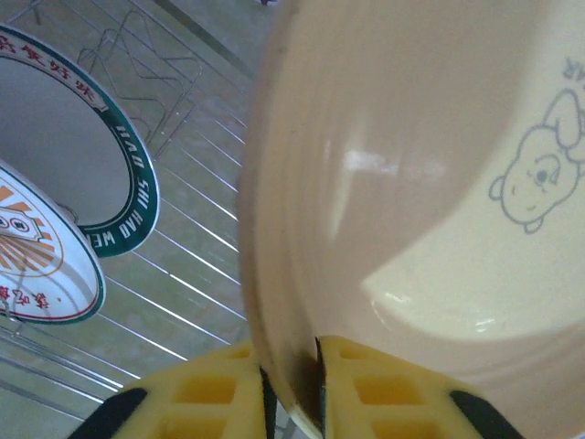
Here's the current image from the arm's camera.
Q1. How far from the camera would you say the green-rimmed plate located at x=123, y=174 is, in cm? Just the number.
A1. 25.5

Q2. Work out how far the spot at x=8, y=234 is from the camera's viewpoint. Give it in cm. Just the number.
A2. 22.2

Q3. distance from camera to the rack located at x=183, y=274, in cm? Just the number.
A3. 37.7

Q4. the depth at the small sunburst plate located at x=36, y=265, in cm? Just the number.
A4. 24.2

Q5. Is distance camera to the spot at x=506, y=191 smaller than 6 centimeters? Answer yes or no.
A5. No.

